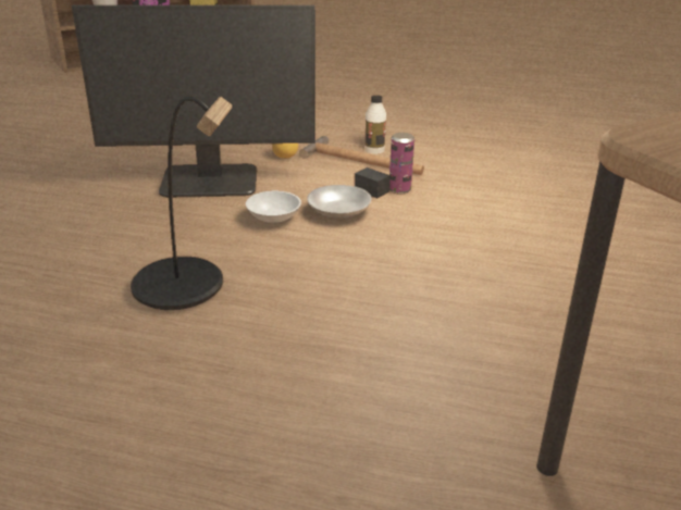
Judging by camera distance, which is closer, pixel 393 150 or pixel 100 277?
pixel 100 277

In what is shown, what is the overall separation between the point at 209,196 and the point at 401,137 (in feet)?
1.486

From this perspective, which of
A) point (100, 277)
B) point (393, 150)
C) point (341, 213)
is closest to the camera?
point (100, 277)

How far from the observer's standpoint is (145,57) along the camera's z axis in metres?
1.511

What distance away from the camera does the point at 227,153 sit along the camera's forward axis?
1824 millimetres

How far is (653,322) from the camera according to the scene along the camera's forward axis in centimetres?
120.8

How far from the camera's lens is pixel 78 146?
1.854 m

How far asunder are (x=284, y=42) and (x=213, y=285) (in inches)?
23.02

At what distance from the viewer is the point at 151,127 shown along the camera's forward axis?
62.67 inches

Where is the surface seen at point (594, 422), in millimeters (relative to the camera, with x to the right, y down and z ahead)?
(356, 235, 999)

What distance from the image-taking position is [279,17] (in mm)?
1492

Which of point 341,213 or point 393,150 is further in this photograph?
point 393,150

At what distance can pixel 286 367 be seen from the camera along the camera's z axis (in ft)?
3.589

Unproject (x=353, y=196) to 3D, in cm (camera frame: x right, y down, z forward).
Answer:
(2.8, -13.2, 158.4)

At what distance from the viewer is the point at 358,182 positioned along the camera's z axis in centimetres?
162.6

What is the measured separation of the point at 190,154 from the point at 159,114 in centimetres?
24.4

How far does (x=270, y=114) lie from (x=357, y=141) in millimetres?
372

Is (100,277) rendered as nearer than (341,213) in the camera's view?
Yes

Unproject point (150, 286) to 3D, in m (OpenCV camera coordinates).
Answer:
(-0.334, 0.055, 1.250)

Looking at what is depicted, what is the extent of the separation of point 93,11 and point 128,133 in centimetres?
27.0

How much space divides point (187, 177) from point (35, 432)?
0.819 meters

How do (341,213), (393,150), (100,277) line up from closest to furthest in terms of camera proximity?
1. (100,277)
2. (341,213)
3. (393,150)

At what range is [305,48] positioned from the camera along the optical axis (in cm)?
152.9
